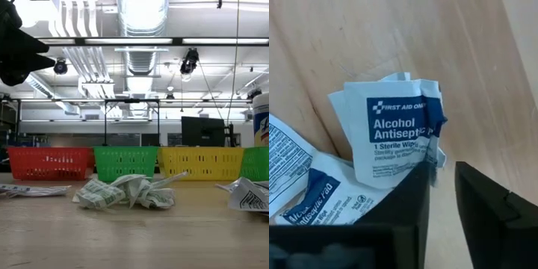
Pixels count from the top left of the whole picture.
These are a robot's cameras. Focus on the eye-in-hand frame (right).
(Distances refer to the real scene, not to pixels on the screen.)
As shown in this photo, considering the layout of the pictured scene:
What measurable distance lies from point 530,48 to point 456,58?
32 millimetres

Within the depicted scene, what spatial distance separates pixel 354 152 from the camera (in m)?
0.100

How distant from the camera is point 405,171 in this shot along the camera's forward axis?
0.103 meters

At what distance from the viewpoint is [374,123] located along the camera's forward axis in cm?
9.6

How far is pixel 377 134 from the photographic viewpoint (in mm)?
98

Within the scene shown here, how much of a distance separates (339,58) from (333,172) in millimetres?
51

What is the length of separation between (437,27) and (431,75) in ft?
0.066

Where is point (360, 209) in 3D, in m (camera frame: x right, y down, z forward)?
(-0.019, 0.033, 0.110)

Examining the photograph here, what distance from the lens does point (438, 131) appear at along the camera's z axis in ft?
0.322

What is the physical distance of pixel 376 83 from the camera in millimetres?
93

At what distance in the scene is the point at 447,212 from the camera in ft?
0.408

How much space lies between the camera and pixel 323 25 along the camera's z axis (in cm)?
10.5

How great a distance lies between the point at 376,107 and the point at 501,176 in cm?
7.0

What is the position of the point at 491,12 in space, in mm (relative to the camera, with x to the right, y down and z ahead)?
(36, -51, 97)

